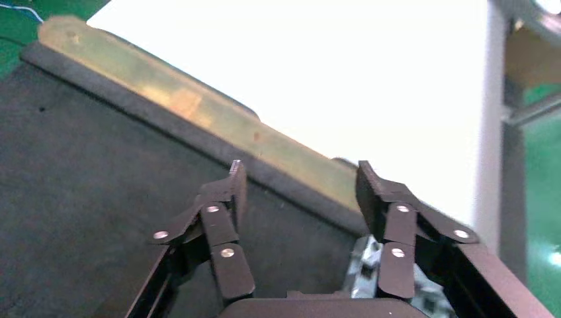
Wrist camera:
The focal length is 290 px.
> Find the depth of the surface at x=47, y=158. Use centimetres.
Looks like 21.8 cm.
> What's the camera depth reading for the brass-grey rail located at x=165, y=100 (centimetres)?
The brass-grey rail located at x=165, y=100 sits about 26.5 cm away.
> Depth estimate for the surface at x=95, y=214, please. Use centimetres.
The depth is 21.3 cm.
